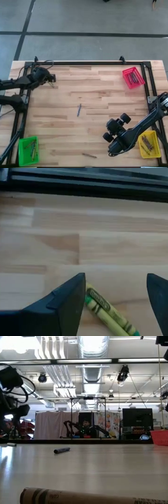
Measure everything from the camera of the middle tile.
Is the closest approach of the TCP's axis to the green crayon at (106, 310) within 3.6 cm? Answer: no
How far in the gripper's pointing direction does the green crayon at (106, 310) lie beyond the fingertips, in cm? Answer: approx. 2.4 cm
